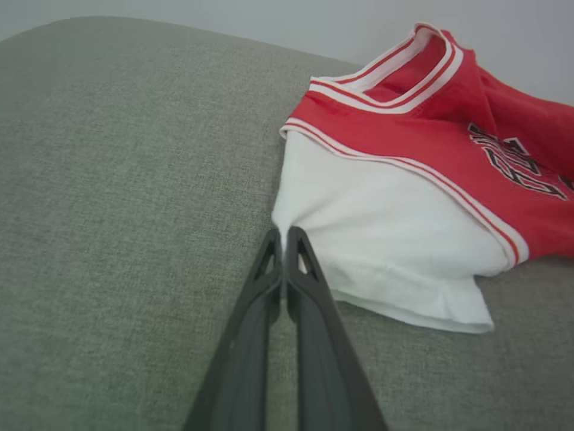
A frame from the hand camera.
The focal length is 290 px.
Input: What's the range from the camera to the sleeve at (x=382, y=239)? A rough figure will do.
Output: 14 cm
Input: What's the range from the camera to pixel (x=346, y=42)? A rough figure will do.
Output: 50 cm
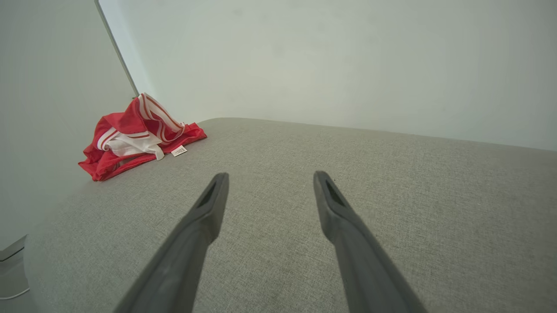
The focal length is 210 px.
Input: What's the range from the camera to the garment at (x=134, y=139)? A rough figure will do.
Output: 38 cm
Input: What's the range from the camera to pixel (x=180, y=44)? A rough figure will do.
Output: 75 cm
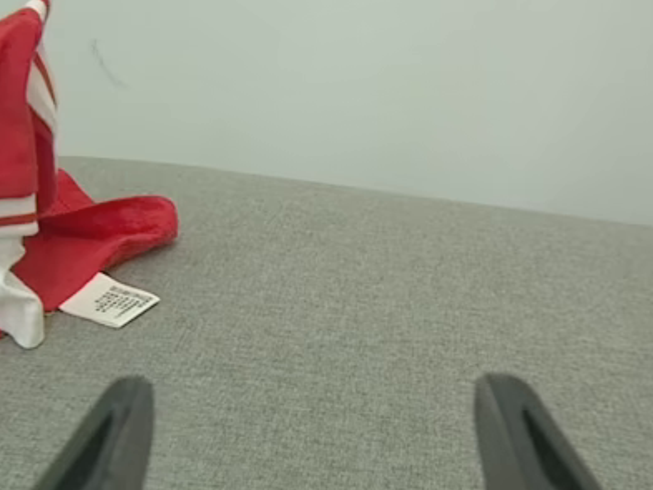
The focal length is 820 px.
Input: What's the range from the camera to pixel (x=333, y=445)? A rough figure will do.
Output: 25 cm
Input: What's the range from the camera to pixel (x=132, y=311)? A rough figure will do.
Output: 31 cm
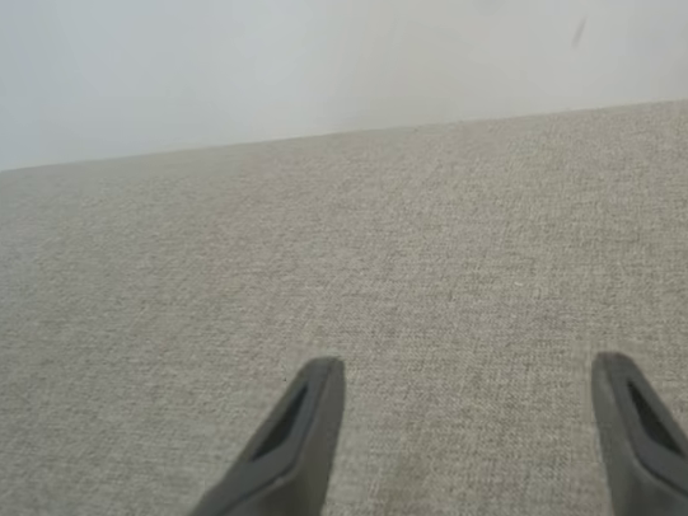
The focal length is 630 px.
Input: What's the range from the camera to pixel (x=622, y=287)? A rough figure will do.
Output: 16 cm
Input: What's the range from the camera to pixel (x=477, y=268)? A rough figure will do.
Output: 18 cm
